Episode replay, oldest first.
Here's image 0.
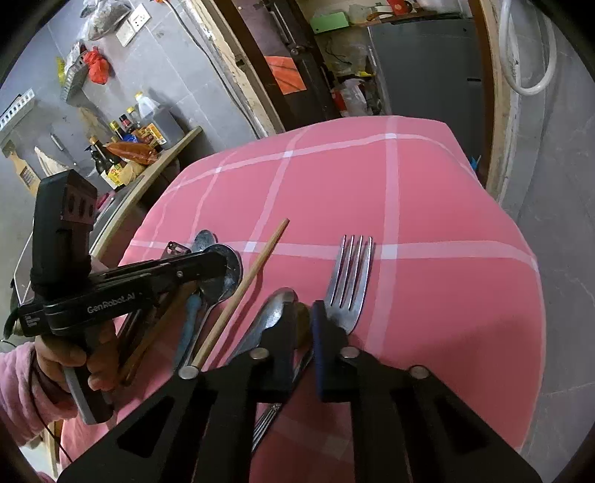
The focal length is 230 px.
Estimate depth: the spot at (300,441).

Looks like 0.078 m.

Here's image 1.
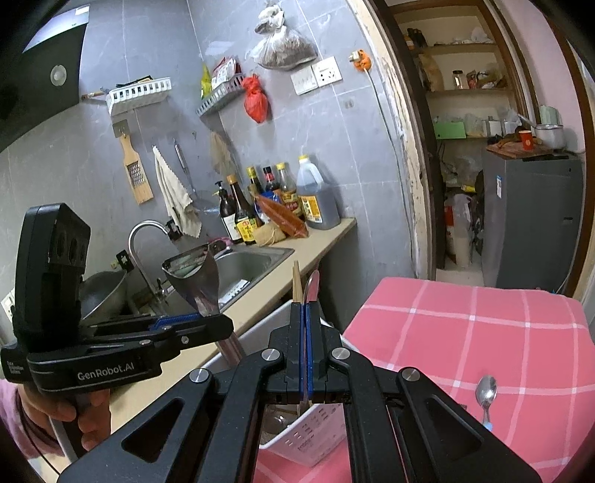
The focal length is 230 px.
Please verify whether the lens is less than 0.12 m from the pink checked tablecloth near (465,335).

No.

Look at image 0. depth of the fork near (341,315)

Maybe 0.114 m.

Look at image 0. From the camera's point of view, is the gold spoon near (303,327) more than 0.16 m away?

No.

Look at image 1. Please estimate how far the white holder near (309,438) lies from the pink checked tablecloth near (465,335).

Somewhere around 0.254 m.

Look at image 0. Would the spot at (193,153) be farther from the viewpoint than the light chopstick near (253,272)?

Yes.

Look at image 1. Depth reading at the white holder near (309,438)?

Somewhere near 0.150 m.

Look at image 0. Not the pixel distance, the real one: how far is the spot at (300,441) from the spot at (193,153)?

Roughly 0.924 m in a straight line.

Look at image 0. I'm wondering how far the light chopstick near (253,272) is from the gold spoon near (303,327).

About 0.059 m apart.

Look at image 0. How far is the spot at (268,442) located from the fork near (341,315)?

Around 0.079 m.

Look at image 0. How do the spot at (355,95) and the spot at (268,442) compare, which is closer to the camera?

The spot at (268,442) is nearer the lens.

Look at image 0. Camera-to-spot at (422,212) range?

Estimated at 0.121 m.

